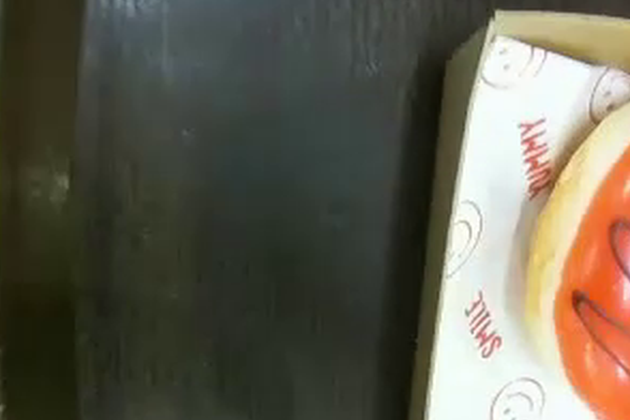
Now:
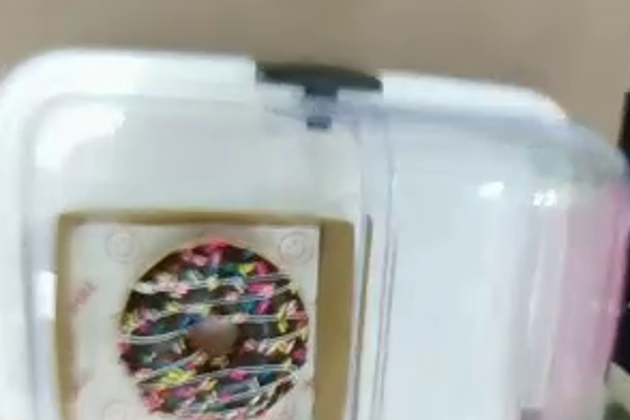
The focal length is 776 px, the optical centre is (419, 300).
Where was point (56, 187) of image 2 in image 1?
out of view
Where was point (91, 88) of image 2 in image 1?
out of view
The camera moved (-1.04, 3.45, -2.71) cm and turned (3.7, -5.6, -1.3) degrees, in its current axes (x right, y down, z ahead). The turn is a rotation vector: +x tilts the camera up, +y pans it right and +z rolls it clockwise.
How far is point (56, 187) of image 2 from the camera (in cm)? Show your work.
Match in image 1: out of view, so can't triangulate
Depth by eye ≈ 33.4 cm
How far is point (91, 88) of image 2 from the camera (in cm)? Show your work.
Match in image 1: out of view, so can't triangulate
Depth by eye ≈ 32.0 cm
